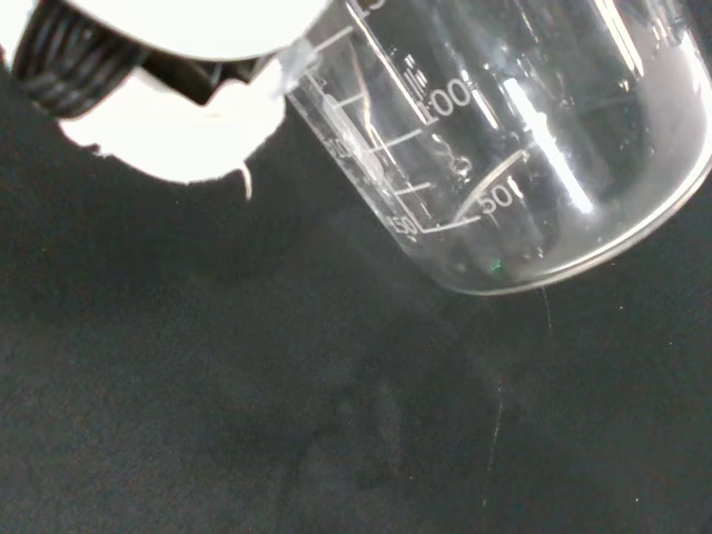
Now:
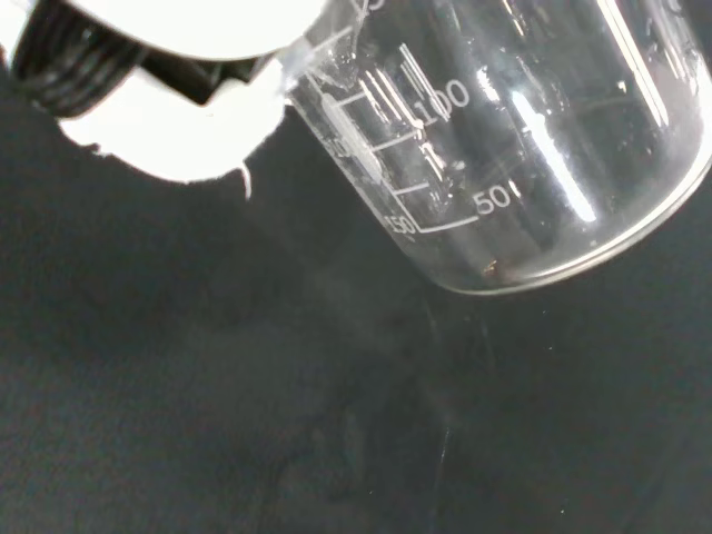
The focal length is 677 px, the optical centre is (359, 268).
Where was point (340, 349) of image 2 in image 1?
[370, 308]
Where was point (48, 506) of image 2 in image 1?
[22, 492]
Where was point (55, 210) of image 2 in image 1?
[17, 135]
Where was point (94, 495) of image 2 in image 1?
[77, 479]
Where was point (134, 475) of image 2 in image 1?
[125, 456]
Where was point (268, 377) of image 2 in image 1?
[284, 340]
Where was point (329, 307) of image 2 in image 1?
[355, 257]
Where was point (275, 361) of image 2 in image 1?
[292, 320]
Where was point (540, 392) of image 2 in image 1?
[609, 360]
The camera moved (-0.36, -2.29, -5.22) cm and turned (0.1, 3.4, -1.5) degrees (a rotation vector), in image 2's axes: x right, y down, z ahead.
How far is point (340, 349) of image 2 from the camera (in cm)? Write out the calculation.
Match in image 1: (370, 308)
Lens distortion: small
Corrected for the turn = (370, 308) rotated by (-0.1, -3.4, 1.5) degrees = (329, 309)
Disparity in y = 309 − 349 = -40 px
Pixels from centre = 309 − 268 = 41 px
Depth = (focal length × move down − pixels from centre × move ahead) / disparity = (677 × (-2.29) − 41 × (-5.22)) / (-40) = (-1550.33 − (-214.02)) / (-40) = -1336.31 / (-40) = 33.4 cm
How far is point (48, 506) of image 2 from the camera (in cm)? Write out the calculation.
Match in image 1: (22, 492)
Lens distortion: small
Corrected for the turn = (22, 492) rotated by (-0.1, -3.4, 1.5) degrees = (-36, 491)
Disparity in x = -36 − 48 = -84 px
Pixels from centre = -36 − 359 = -395 px
Depth = (focal length × move right − pixels from centre × move ahead) / disparity = (677 × (-0.36) − (-395) × (-5.22)) / (-84) = (-243.72 − 2061.9) / (-84) = -2305.62 / (-84) = 27.4 cm
